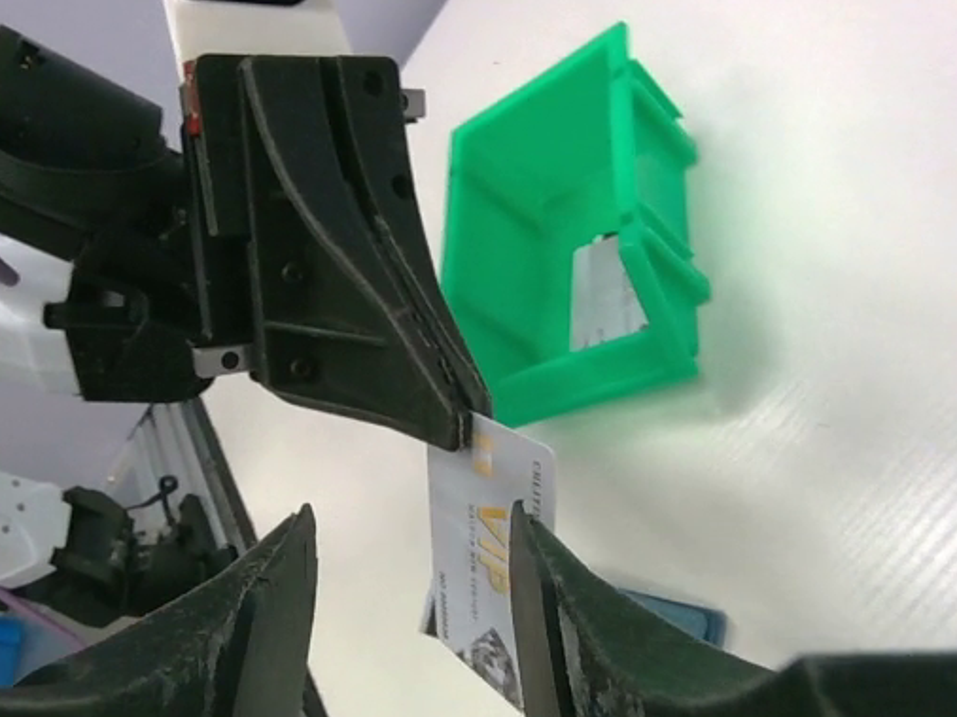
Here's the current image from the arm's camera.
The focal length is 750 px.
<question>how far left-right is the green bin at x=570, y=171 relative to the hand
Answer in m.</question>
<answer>About 0.086 m to the right, I think.</answer>
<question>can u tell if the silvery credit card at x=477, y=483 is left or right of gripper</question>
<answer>Going by the photo, right.</answer>
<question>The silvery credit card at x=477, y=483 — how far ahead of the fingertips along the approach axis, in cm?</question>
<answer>Roughly 3.5 cm.</answer>
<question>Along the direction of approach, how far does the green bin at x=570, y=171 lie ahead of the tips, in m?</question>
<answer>0.329 m more.</answer>
